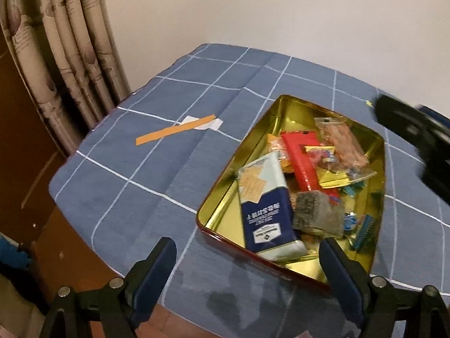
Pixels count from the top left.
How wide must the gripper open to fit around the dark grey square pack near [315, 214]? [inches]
1.6 inches
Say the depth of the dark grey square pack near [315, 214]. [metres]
0.173 metres
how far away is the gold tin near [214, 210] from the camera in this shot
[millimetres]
234 millimetres
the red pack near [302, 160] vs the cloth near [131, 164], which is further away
The cloth
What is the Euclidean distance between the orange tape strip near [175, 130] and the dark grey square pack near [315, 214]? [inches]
10.0 inches
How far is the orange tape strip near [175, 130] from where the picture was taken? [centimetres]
31.4 centimetres
